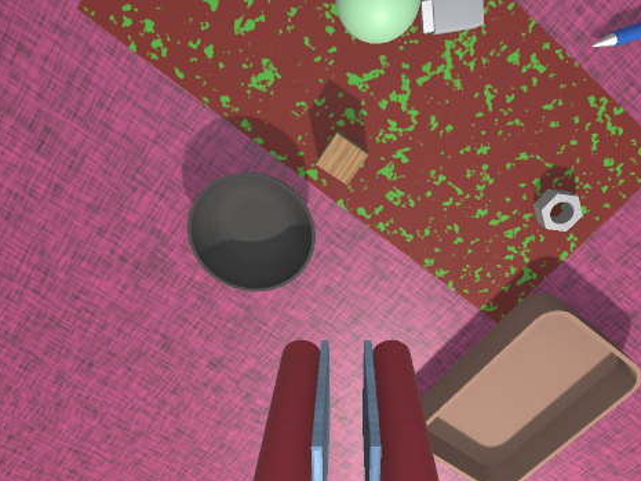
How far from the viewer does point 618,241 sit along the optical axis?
0.38 metres

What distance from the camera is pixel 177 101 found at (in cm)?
35.2

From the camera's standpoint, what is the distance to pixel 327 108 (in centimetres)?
34.7

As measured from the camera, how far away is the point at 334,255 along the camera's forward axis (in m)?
0.40

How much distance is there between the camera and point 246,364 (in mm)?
447

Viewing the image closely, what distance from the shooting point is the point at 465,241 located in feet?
1.26

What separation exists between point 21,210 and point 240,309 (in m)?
0.21

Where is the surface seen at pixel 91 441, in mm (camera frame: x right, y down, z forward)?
(-253, 225, 495)

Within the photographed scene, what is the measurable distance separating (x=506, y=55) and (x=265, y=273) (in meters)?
0.27

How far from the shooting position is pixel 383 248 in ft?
1.28

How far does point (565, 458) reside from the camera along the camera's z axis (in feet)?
1.56

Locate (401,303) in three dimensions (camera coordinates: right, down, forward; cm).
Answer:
(8.1, 6.2, 41.1)
